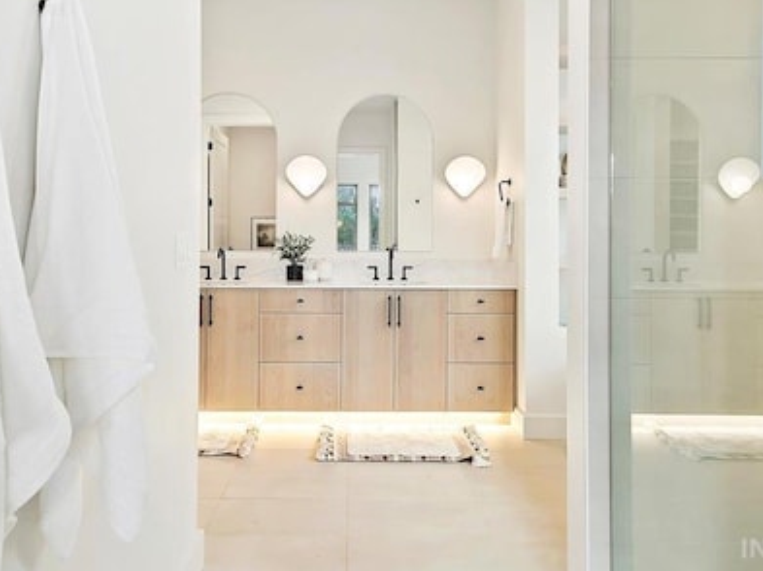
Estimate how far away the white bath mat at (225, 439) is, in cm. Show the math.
Edges: (197, 447), (259, 438)
Actual span ≈ 36.3 cm
Span in the image = √((259 − 197)² + (447 − 438)²) = 63 px
Focal length ≈ 700 px
Depth = focal length × actual span / span in the image = 700 × 36.3 / 63 = 403.3 cm
